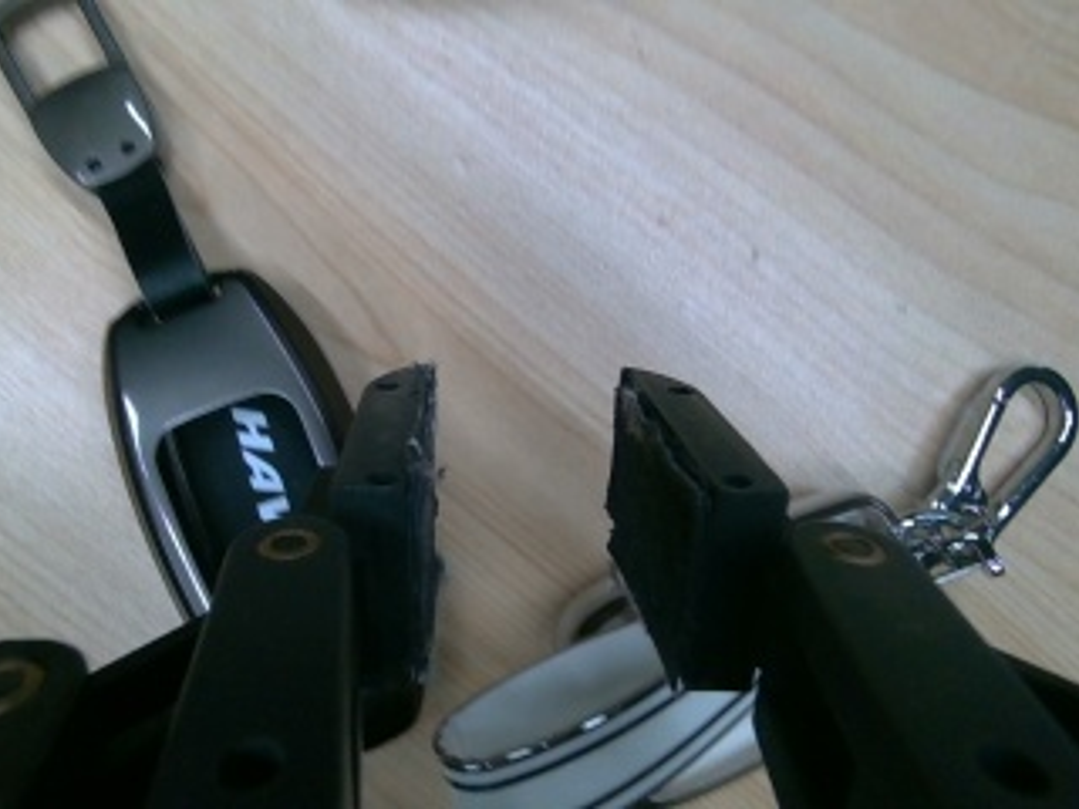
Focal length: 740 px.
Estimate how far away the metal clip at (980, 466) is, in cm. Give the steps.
Actual span ≈ 1.9 cm
Edge pixels: (946, 446), (1030, 496)
Span in pixels = √((1030 − 946)² + (496 − 446)²) = 98 px
Depth = focal length × actual span / span in pixels = 740 × 1.9 / 98 = 14.3 cm
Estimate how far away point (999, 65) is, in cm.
15.2
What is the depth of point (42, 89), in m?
0.139
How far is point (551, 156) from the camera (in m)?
0.145
